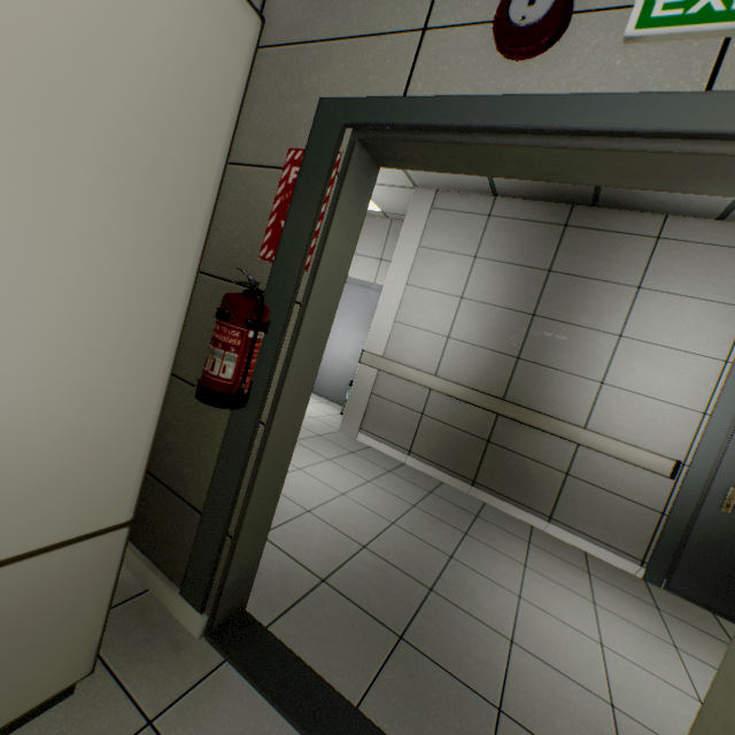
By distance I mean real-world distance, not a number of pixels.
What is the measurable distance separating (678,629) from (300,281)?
3.69m

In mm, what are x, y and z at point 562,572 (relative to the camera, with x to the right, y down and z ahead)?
(1614, 1700, 3047)

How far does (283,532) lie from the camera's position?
7.88 ft

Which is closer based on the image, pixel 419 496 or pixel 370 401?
pixel 419 496

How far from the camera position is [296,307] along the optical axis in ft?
4.58

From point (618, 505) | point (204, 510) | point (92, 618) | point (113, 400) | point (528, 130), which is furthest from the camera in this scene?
point (618, 505)

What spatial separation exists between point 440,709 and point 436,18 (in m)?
2.60

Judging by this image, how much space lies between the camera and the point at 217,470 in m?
1.52

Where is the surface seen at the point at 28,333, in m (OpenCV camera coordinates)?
(-0.71, -0.07, 0.77)

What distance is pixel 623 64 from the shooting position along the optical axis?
37.5 inches

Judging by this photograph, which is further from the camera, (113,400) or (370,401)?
(370,401)

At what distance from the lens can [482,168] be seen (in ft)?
4.09

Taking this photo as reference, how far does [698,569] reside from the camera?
3230 mm

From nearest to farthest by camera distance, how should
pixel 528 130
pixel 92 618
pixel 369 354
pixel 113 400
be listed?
pixel 113 400 < pixel 528 130 < pixel 92 618 < pixel 369 354

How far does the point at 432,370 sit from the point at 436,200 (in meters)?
2.09

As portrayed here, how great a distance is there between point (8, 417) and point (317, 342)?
3.09 ft

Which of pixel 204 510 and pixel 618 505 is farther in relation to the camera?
pixel 618 505

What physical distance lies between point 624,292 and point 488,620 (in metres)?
3.20

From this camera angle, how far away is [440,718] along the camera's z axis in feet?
4.96

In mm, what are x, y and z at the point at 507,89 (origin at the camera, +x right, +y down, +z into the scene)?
(411, -820, 1082)

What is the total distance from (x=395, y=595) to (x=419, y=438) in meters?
2.41

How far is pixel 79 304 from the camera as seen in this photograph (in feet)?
2.73

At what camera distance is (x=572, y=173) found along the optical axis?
44.0 inches
